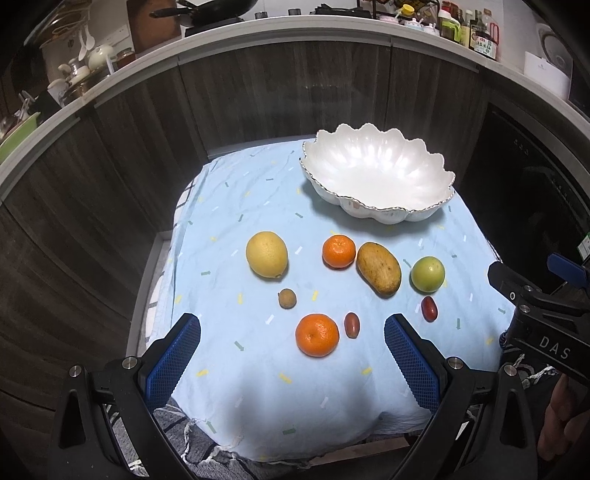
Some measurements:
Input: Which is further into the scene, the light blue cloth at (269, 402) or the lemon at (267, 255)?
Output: The lemon.
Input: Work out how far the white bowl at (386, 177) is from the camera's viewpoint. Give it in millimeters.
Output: About 411 millimeters.
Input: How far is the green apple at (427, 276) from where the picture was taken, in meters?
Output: About 0.247 meters.
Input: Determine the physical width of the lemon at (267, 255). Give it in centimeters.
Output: About 5.3 centimeters.
